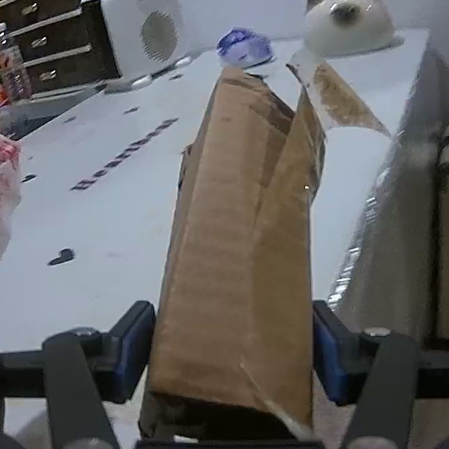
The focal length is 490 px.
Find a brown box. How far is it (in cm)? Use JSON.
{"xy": [231, 355], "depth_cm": 9.8}
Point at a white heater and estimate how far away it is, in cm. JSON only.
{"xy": [137, 8], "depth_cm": 95.5}
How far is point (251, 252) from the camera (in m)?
0.115
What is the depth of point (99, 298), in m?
0.356
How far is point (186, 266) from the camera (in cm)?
11.1
